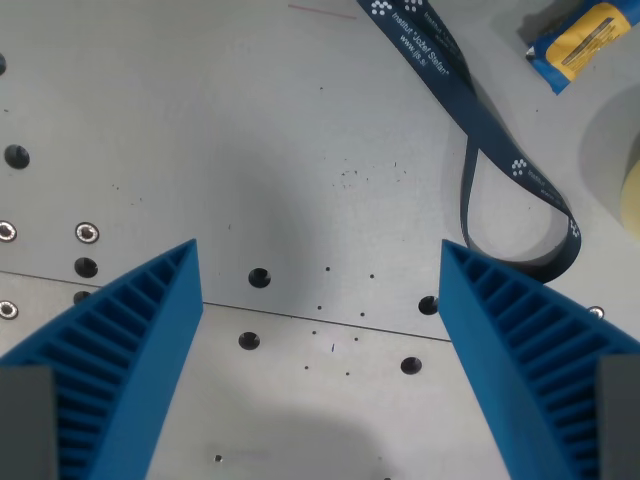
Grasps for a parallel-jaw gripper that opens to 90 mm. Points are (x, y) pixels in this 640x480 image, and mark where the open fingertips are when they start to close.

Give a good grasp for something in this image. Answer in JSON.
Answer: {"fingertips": [[476, 171], [531, 137]]}

